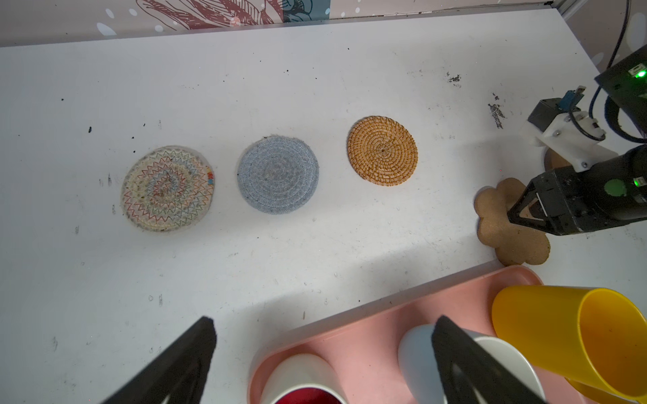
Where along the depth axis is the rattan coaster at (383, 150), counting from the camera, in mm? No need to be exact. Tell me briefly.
That's 336 millimetres.
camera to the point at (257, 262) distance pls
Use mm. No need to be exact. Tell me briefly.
It's about 274 millimetres away.
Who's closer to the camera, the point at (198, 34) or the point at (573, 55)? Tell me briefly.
Looks like the point at (198, 34).
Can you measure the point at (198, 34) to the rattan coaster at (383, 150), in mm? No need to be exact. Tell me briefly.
It's about 338 millimetres.
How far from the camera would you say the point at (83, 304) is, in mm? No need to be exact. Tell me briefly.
I'd say 239 millimetres.
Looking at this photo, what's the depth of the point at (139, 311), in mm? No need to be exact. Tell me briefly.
It's roughly 244 millimetres from the lens.
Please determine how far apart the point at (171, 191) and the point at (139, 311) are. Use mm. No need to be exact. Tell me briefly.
Best guess: 128 millimetres.
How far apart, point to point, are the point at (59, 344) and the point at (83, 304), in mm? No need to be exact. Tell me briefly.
Just about 36 millimetres.
